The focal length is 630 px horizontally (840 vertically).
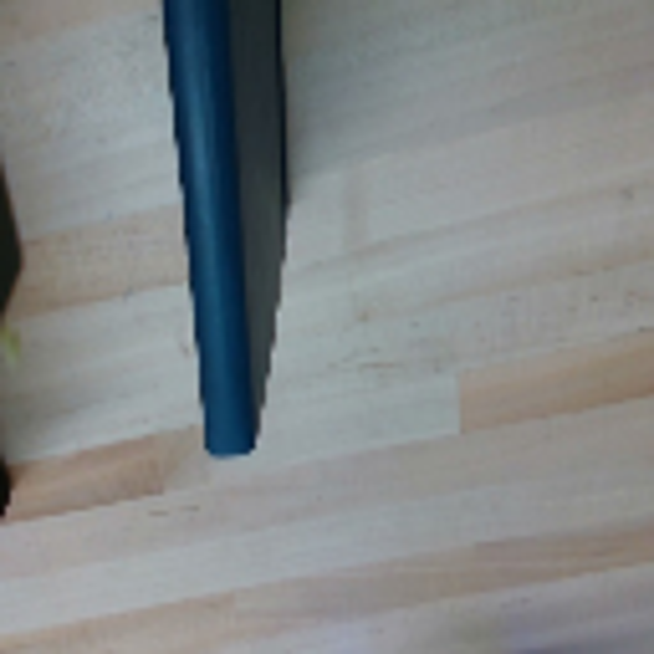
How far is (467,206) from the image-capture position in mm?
310

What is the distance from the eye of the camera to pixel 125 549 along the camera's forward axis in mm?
383

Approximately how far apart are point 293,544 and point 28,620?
0.175 meters

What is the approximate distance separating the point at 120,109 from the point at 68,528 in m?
0.194

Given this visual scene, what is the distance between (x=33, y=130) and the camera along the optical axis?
295 mm

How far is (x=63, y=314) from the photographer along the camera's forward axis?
0.328 meters

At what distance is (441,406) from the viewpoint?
349 millimetres

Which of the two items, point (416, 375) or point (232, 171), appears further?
point (416, 375)

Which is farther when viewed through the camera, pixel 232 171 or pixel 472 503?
pixel 472 503

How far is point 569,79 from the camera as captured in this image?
0.291 m

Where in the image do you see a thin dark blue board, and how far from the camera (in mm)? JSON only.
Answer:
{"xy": [217, 232], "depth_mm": 166}

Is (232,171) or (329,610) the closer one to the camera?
(232,171)

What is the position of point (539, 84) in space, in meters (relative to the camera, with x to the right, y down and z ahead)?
(0.097, -0.083, 0.291)

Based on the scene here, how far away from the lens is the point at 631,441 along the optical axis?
0.359 m

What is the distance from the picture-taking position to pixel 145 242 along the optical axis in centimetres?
31.5

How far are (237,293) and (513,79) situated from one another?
0.583ft

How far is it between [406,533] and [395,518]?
0.036 feet

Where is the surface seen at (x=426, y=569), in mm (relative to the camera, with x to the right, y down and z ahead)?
(61, 113, 391)
